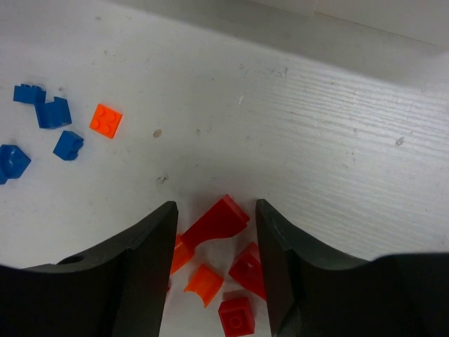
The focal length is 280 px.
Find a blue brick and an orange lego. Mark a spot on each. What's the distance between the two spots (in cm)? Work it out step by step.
Blue brick: at (25, 94), depth ≈ 16.8 cm
Orange lego: at (106, 119), depth ≈ 16.5 cm
Gap across the image ≈ 5.5 cm
Depth gap = 16.8 - 16.5 = 0.3 cm
Distance = √(gap across the image² + depth gap²) = √(5.5² + 0.3²) = 5.5 cm
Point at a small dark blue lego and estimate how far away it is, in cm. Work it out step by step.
Location: (69, 144)
Edges: (62, 159), (75, 133)
Span in pixels = √((75 - 62)² + (159 - 133)²) = 29 px
Real span ≈ 1.7 cm
Depth = focal length · real span / span in pixels = 280 · 1.7 / 29 = 16.4 cm
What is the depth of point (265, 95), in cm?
14.9
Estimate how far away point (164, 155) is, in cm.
16.1
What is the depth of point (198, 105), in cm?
15.6
